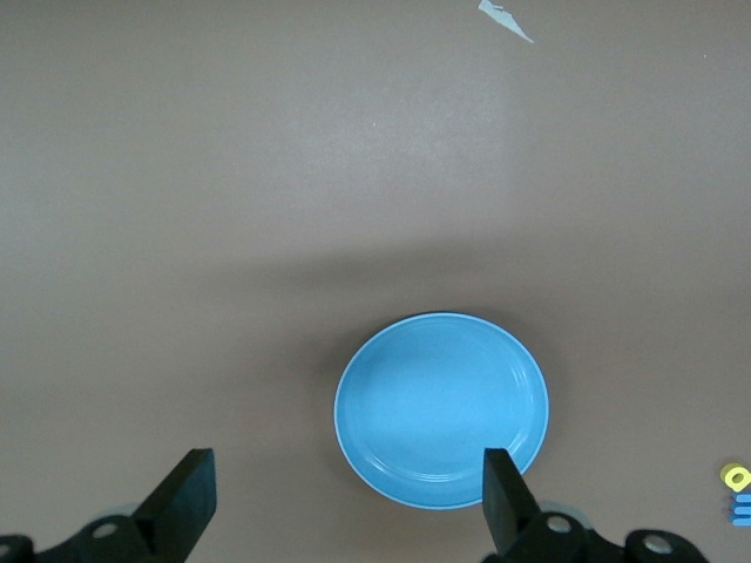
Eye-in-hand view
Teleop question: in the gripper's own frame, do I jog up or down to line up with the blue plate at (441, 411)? down
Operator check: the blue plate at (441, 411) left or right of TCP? right
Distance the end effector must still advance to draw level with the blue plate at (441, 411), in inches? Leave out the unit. 10.5
